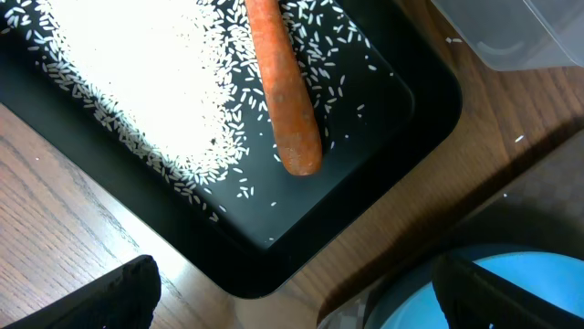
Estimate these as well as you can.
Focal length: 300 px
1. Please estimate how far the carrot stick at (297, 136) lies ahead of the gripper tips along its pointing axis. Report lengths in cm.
Roughly 10.0 centimeters
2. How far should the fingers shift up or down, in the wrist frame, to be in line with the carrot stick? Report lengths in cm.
0.8 centimeters up
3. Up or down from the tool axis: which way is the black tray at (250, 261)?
Down
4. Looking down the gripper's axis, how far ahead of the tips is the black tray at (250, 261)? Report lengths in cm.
Roughly 9.5 centimeters
